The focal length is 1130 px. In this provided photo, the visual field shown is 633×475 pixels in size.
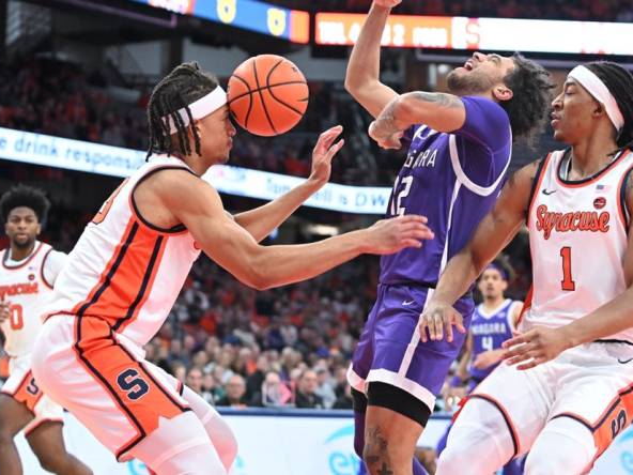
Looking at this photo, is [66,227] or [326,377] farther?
[66,227]

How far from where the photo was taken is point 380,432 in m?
4.73

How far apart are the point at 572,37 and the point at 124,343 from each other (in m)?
22.9

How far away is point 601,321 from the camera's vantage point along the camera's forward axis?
171 inches

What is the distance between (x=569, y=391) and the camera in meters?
4.47

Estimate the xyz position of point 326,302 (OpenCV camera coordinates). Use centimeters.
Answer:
(23, 145, 2524)

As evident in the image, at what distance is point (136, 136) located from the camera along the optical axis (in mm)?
24419

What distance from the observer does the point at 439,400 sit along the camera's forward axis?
14.5 meters

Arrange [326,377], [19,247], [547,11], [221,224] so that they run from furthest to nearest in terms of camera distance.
[547,11]
[326,377]
[19,247]
[221,224]

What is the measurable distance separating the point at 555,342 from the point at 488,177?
990 mm

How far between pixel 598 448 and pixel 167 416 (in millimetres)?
1674

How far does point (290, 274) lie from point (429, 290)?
780 mm

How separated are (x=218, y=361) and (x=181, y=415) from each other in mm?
11569

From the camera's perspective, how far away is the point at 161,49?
29881 mm

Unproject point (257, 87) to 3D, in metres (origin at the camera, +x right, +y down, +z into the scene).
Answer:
(-0.26, -0.67, 5.04)

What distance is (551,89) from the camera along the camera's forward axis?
5229 millimetres

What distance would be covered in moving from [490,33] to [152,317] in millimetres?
21984

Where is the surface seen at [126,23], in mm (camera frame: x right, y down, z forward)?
(-4634, -5238, 27742)

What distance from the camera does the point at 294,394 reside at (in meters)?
14.9

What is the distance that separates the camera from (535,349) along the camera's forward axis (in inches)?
164

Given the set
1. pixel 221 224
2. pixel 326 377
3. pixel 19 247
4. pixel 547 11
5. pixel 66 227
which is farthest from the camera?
pixel 547 11

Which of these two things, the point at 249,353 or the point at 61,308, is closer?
the point at 61,308
